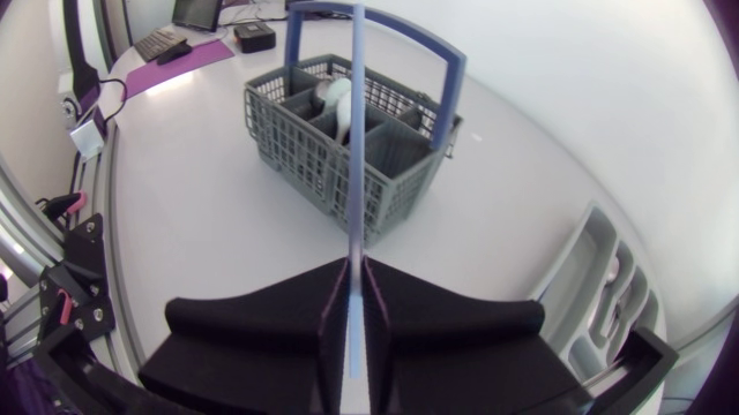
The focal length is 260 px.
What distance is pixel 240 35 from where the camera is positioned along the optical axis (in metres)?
0.584

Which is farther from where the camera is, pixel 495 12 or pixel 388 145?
pixel 495 12

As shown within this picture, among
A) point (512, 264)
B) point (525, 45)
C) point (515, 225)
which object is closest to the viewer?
point (512, 264)

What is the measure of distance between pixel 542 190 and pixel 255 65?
2.262 ft

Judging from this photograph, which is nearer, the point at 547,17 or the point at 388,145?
the point at 388,145

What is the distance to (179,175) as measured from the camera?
0.320 m

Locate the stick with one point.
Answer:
[355,150]

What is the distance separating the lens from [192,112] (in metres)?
0.418

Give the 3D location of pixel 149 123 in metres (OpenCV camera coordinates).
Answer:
(-0.418, -0.141, 0.388)

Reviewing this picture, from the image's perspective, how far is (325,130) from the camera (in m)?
0.271

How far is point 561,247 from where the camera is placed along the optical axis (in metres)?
0.324

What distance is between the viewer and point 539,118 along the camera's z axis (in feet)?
1.848

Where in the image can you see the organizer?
(601, 293)

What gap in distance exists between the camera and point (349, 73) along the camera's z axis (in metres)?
0.349

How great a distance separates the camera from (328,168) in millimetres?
245

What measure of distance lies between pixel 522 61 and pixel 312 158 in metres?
0.634

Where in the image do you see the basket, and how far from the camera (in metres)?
(303,152), 0.262 metres

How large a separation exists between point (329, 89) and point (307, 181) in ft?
0.347

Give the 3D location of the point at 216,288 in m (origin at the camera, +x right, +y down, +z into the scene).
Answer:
(-0.150, 0.100, 0.235)

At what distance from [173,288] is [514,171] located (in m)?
0.547
